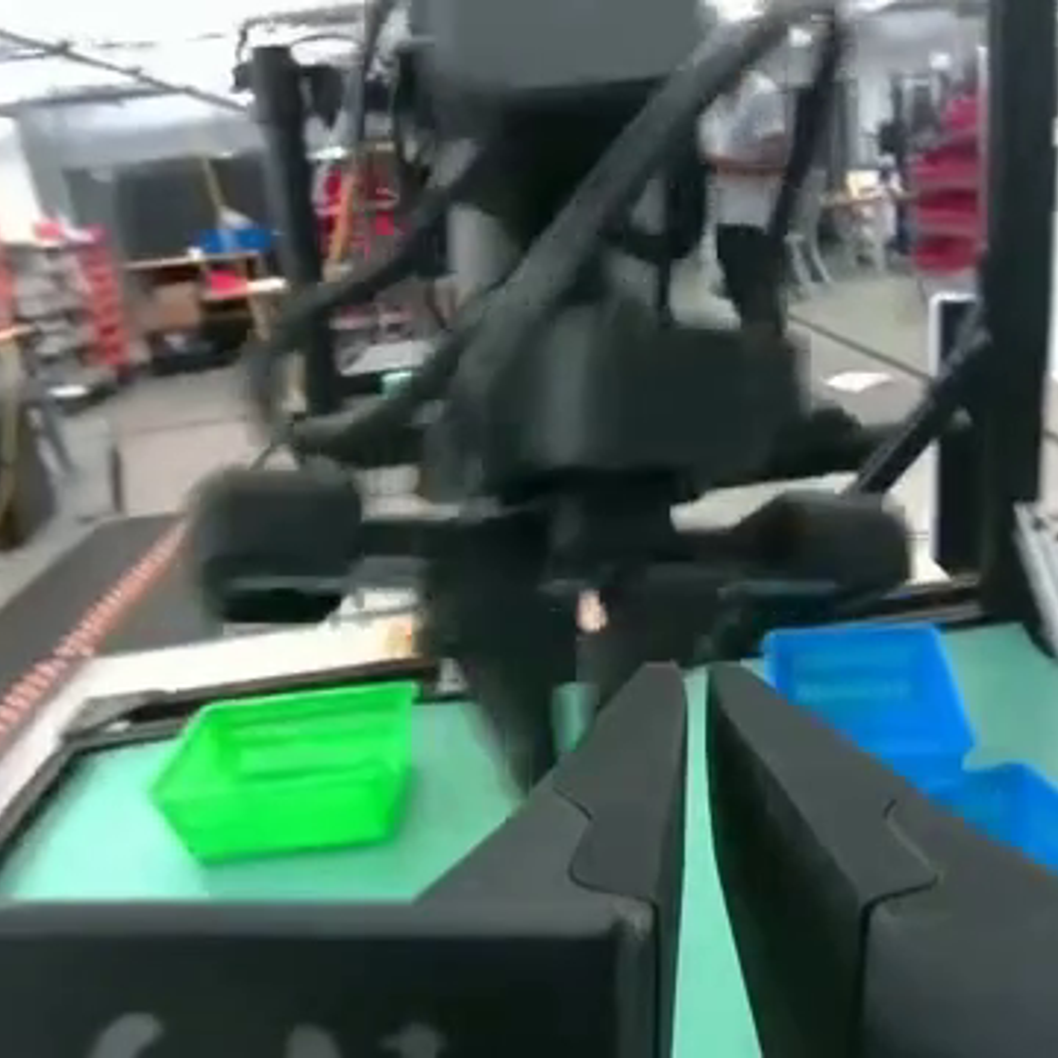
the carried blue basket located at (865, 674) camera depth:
67 centimetres.
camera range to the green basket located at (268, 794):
58 centimetres.
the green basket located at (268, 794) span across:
16 centimetres.
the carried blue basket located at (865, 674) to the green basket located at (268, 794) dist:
40 centimetres.
